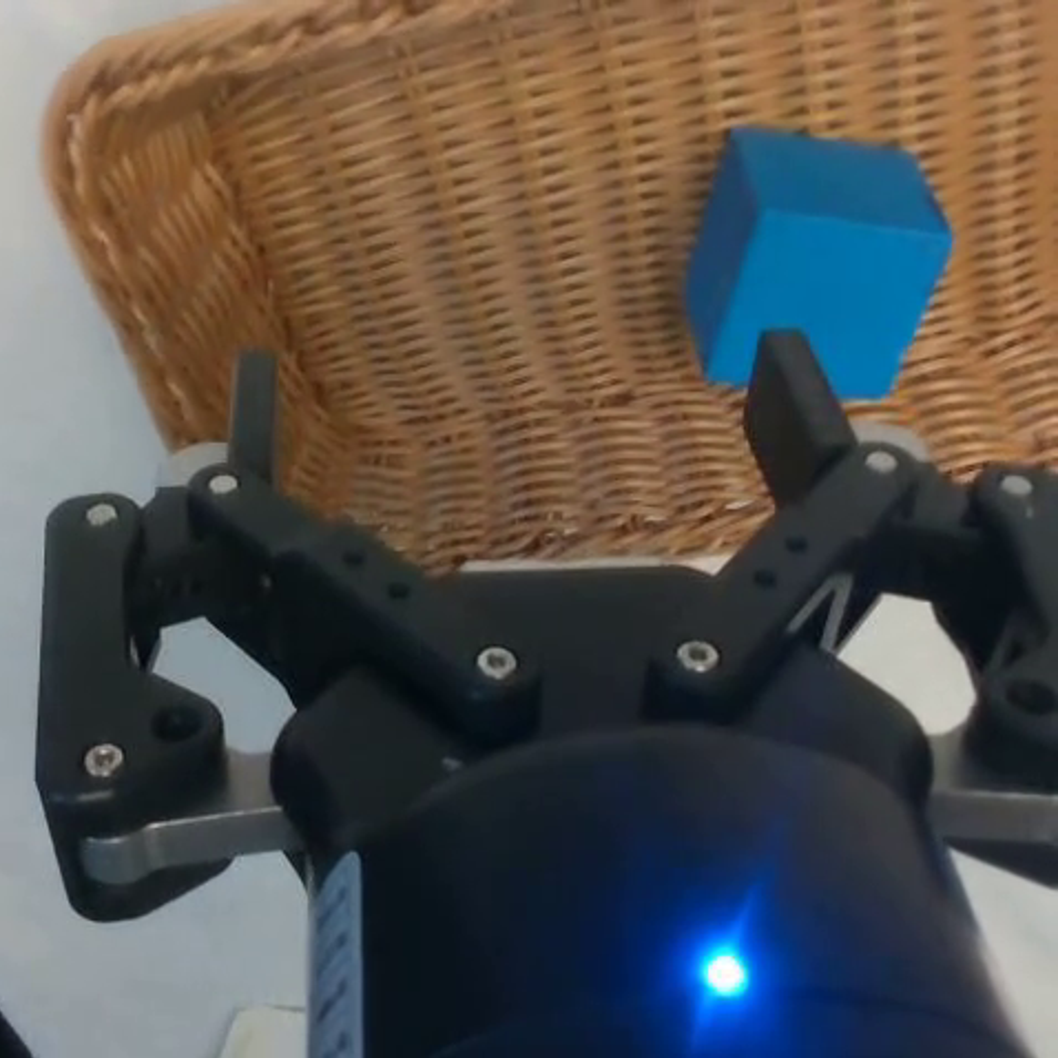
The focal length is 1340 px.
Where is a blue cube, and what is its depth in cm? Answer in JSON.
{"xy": [811, 257], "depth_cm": 33.7}
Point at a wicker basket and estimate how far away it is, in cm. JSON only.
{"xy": [375, 222], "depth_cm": 39.5}
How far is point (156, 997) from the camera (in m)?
0.712
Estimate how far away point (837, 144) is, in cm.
36.3
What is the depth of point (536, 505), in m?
0.430
